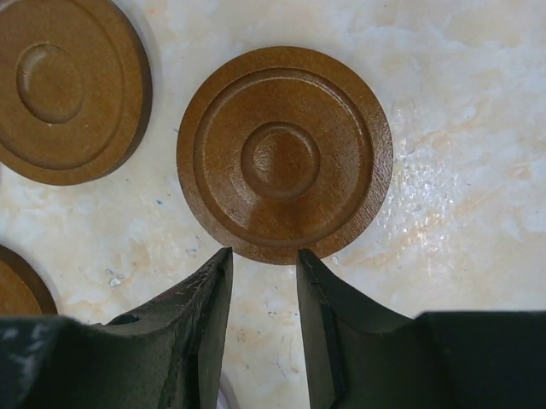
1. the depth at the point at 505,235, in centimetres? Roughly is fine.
Approximately 17 centimetres.
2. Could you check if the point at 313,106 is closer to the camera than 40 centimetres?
yes
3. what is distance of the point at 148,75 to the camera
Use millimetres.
The point at 148,75 sits about 174 millimetres away.
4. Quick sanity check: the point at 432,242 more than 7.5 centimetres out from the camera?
yes
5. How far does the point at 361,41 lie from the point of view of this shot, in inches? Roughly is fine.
Around 6 inches.
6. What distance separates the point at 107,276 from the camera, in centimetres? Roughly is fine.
That's 21 centimetres.
